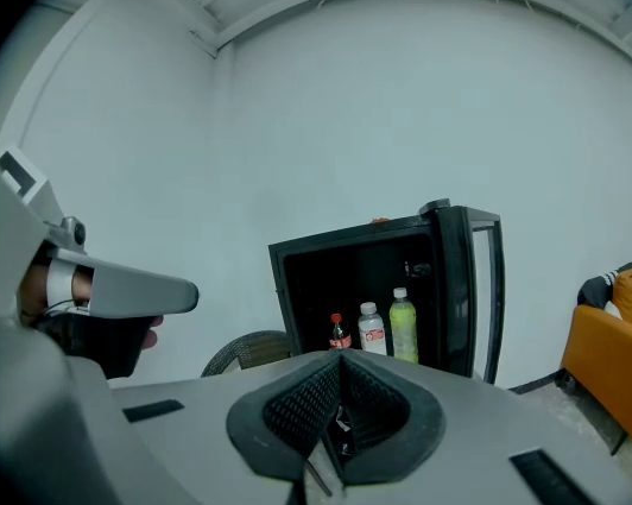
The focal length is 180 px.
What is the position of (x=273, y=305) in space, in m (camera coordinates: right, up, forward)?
(-0.217, -0.268, 0.884)

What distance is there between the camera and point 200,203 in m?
0.924

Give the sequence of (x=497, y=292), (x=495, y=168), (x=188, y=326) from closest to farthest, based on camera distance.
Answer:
1. (x=497, y=292)
2. (x=495, y=168)
3. (x=188, y=326)

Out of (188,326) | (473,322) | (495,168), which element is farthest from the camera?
(188,326)

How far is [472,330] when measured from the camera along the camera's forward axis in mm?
212

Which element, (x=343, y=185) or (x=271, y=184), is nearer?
(x=343, y=185)

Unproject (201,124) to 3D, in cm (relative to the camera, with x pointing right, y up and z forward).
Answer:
(-72.6, 78.7, 90.9)

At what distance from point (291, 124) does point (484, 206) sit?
0.966 m

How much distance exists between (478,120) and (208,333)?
1.613 metres

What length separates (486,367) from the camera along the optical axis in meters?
0.380

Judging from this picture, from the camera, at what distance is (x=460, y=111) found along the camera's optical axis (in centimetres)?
52.1

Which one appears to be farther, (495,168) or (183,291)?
(495,168)

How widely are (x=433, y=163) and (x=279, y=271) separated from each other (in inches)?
27.83

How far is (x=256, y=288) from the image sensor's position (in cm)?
91.8

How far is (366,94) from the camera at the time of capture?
0.677 meters

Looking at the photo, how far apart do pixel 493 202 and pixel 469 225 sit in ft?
1.926

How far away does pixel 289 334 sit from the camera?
1.395ft

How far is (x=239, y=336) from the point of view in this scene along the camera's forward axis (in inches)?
37.34

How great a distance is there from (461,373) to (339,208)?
0.689 meters

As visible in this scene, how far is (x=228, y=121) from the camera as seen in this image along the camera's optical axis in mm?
966

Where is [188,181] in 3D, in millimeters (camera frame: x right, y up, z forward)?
(-678, 375, 835)

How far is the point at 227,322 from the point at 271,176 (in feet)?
2.715

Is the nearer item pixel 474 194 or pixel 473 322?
pixel 473 322
